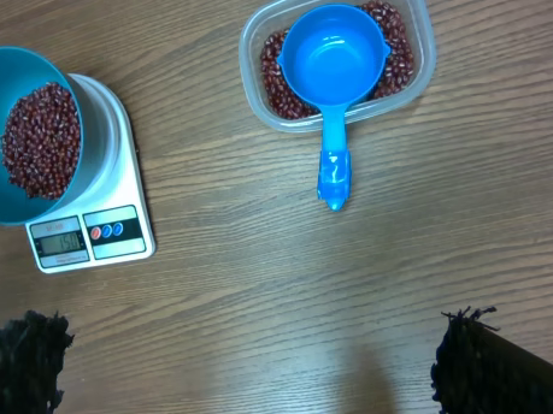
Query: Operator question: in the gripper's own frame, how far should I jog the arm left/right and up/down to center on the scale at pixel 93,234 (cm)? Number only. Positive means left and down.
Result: [18.6, 15.4]
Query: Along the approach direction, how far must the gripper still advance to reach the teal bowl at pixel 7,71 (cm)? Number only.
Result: 33.8
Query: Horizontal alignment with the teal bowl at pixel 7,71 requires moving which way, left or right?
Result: left
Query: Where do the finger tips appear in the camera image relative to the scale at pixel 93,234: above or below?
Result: below
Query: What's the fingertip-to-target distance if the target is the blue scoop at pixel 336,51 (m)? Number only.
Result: 0.333
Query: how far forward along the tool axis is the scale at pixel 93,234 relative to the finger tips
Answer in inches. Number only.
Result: 12.4
